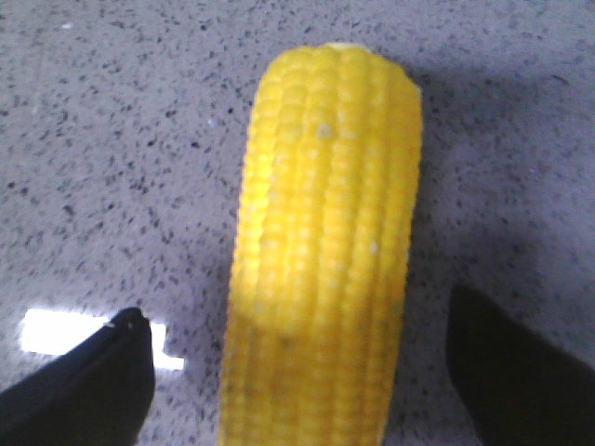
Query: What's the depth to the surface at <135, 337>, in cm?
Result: Somewhere near 10 cm.
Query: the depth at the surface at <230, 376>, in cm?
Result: About 12 cm from the camera.
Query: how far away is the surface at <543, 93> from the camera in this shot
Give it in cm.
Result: I'd estimate 17 cm.
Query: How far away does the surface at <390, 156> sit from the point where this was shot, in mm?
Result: It's about 120 mm away.
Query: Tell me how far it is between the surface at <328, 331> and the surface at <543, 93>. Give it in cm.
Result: About 12 cm.
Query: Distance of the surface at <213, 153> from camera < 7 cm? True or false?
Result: false
